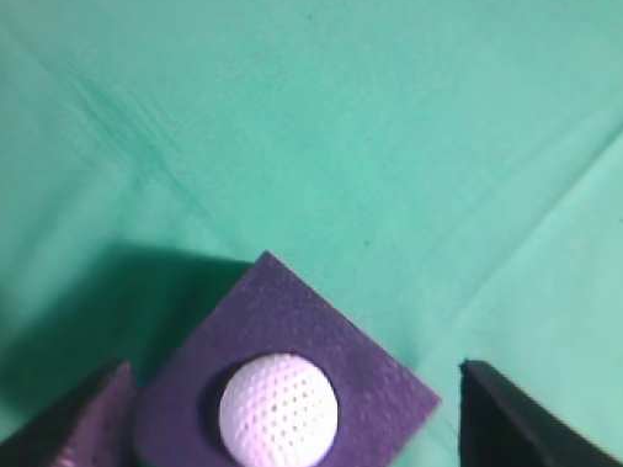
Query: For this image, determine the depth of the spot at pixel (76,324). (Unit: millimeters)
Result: 282 mm
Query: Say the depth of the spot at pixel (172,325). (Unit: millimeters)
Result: 283 mm
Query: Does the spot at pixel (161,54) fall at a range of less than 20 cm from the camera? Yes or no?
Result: no
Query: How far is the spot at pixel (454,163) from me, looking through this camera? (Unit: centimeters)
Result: 32.4 cm
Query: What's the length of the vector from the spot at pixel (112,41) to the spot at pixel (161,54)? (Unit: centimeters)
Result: 2.5 cm
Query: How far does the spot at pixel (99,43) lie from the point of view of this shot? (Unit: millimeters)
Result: 300 mm
